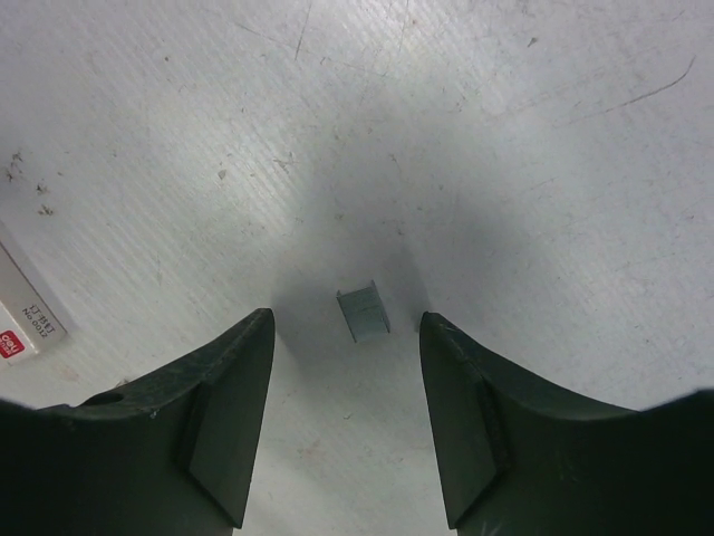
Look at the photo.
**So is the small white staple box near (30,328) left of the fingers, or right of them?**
left

